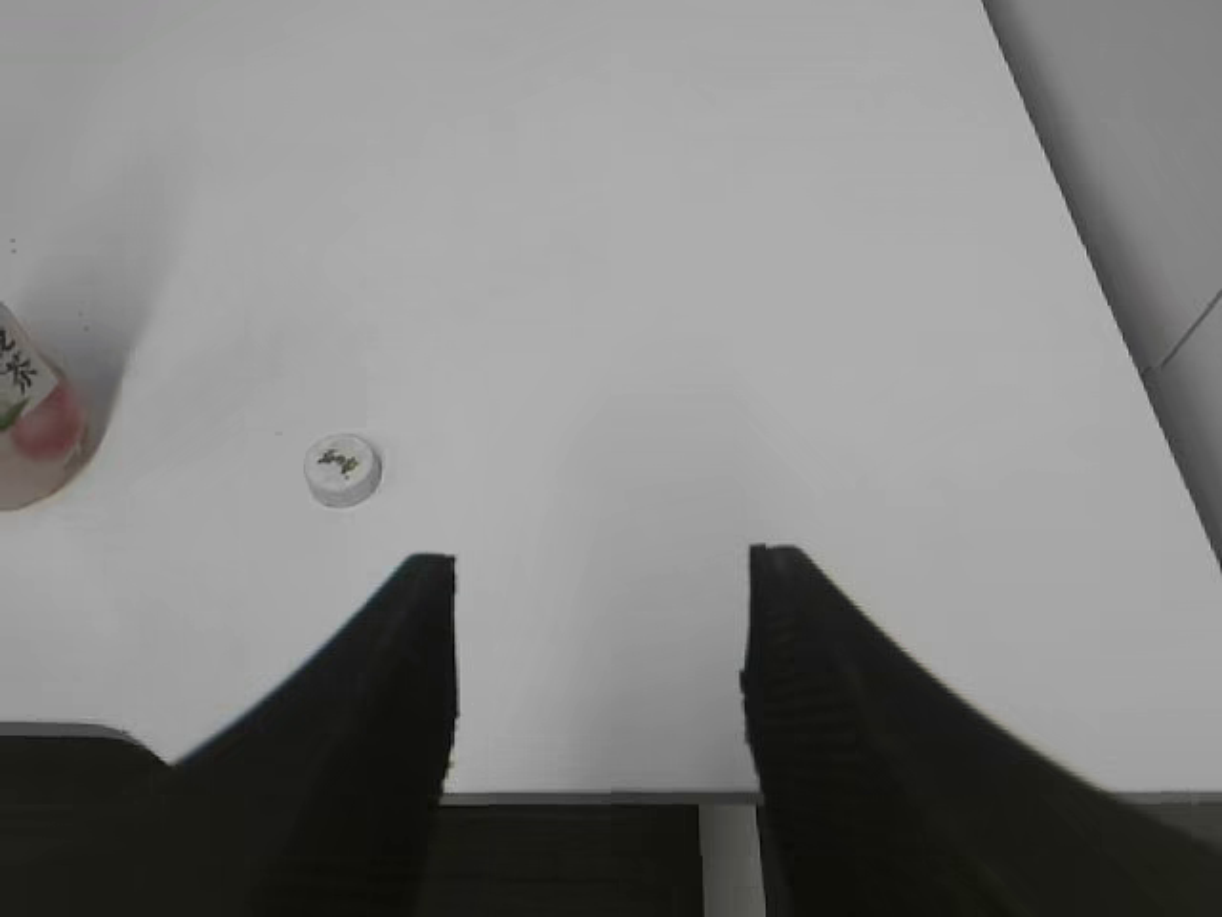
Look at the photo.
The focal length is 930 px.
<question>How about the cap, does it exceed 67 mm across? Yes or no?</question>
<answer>No</answer>
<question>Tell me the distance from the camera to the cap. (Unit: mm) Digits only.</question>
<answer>385</answer>
